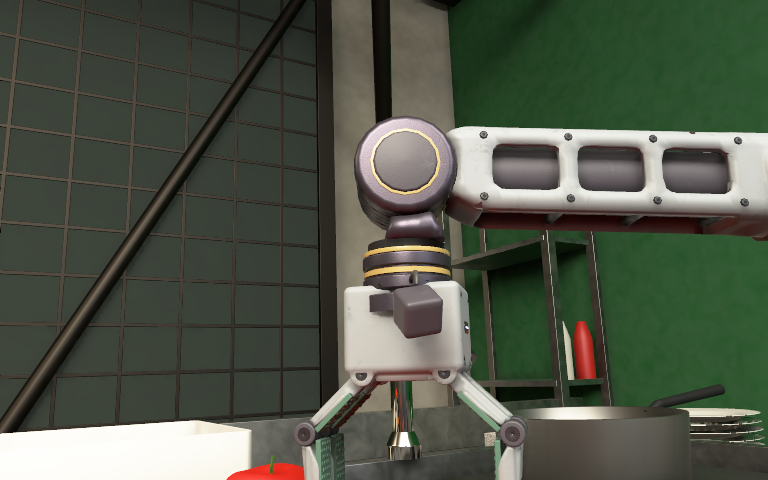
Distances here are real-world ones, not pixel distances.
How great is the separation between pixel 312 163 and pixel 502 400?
1.282 m

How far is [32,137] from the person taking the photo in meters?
1.951

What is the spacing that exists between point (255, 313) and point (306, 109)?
853 mm

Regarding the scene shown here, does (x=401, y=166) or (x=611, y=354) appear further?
(x=611, y=354)

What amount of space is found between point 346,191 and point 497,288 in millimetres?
790

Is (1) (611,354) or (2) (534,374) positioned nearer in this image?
(1) (611,354)

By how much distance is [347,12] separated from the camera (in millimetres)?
2886

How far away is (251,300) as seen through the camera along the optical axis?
221.1 centimetres

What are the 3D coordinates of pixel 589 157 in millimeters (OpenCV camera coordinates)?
(148, -59, 442)

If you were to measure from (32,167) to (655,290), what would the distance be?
2049 mm

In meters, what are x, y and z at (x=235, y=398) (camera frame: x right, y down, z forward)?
(-0.510, 0.545, 2.112)

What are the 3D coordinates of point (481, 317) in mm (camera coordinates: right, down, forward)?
(443, 352, 2793)

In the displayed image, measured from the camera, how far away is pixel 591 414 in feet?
3.935

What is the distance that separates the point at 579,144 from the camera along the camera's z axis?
16.98 inches

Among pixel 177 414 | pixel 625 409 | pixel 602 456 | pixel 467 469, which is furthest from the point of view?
pixel 177 414

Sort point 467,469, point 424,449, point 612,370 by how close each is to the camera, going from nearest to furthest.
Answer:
point 467,469, point 424,449, point 612,370

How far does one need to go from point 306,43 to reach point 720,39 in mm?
1523

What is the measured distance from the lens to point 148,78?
7.155ft

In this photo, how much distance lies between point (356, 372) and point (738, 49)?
193.5 cm

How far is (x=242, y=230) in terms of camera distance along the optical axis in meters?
2.246

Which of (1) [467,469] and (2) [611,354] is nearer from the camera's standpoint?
(1) [467,469]

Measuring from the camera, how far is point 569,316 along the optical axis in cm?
235.0

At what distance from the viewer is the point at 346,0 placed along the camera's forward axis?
289.7cm
